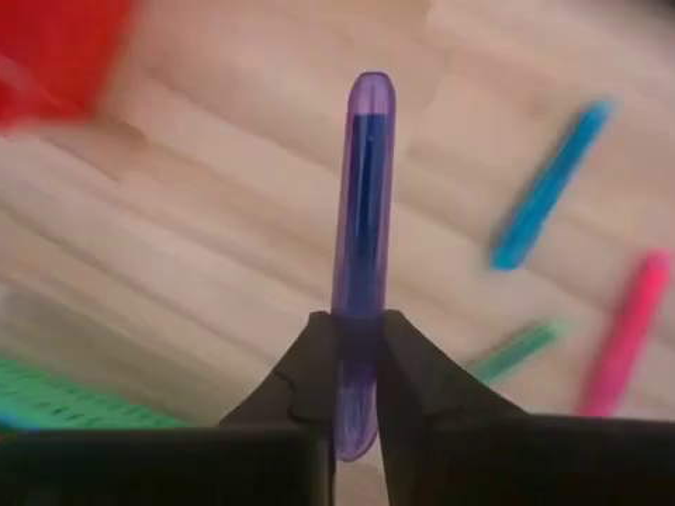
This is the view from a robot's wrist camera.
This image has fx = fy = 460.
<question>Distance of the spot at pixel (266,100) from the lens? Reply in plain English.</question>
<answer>The spot at pixel (266,100) sits about 8.2 inches away.</answer>
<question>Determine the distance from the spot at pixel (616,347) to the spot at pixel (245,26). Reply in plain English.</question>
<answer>Looks like 8.9 inches.</answer>
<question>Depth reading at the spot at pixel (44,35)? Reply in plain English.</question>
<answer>7.8 inches.</answer>
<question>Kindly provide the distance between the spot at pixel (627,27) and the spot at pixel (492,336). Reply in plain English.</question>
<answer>Best guess: 6.0 inches.</answer>
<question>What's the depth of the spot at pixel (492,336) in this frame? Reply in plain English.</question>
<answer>It's about 8.6 inches away.</answer>
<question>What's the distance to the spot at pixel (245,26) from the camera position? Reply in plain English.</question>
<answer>The depth is 8.1 inches.</answer>
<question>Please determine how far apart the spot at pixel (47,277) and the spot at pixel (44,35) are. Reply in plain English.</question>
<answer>Straight line: 4.4 inches.</answer>
